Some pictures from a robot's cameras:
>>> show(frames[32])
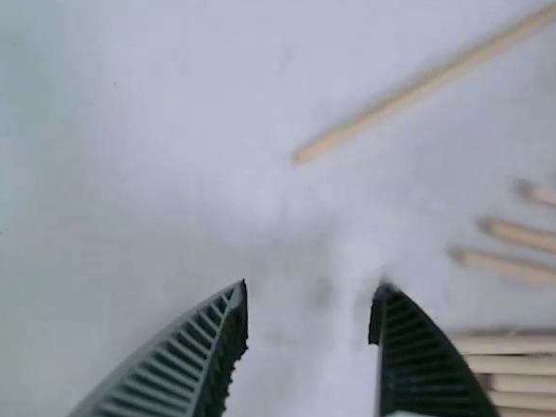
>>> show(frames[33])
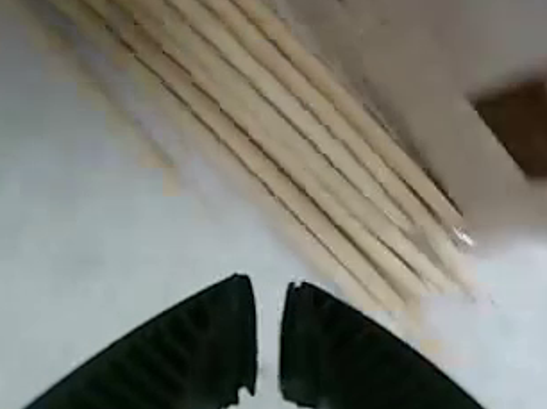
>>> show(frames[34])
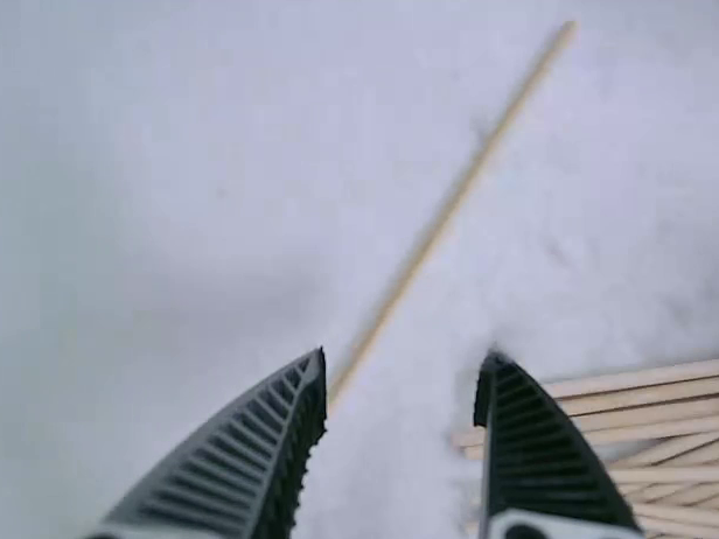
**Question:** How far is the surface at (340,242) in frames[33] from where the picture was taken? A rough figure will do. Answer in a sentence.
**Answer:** The distance from the camera to the surface at (340,242) in frames[33] comes out to 22 centimetres.

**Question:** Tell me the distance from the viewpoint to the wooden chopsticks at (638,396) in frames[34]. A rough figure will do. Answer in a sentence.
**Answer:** Along the camera's viewing axis, the wooden chopsticks at (638,396) in frames[34] is 19 centimetres out.

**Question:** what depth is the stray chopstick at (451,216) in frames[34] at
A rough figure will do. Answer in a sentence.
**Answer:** Along the camera's viewing axis, the stray chopstick at (451,216) in frames[34] is 21 centimetres out.

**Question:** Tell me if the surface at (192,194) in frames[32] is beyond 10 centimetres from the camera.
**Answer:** Yes

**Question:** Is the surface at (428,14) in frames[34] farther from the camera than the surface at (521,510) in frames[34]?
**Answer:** Yes

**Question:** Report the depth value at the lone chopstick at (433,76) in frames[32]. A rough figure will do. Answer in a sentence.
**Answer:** The lone chopstick at (433,76) in frames[32] has a depth from the camera of 15 centimetres.

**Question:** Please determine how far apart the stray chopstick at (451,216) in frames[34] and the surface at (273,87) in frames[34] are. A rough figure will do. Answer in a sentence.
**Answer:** As the crow flies, the stray chopstick at (451,216) in frames[34] to the surface at (273,87) in frames[34] is 9 centimetres.

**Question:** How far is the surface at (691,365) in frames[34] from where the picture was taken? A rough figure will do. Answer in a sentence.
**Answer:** The surface at (691,365) in frames[34] sits 19 centimetres from the camera.

